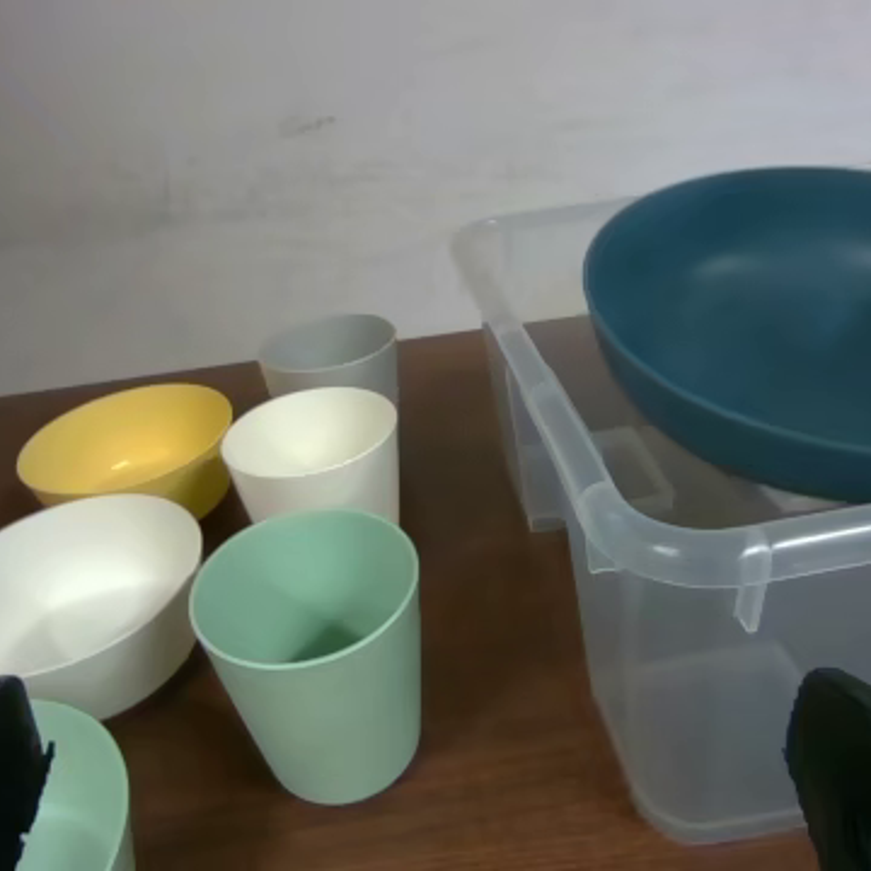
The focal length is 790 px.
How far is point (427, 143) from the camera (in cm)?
54.8
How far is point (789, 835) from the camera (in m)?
0.24
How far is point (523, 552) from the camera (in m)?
0.37
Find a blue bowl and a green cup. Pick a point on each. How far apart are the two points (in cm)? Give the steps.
Blue bowl: pixel (789, 293), depth ≈ 34.0 cm
Green cup: pixel (306, 615), depth ≈ 29.8 cm
Offset in the image plane ≈ 24.2 cm
Depth offset = 34.0 − 29.8 = 4.2 cm
Straight-line distance = √(offset in the image plane² + depth offset²) = √(24.2² + 4.2²) = 24.6 cm
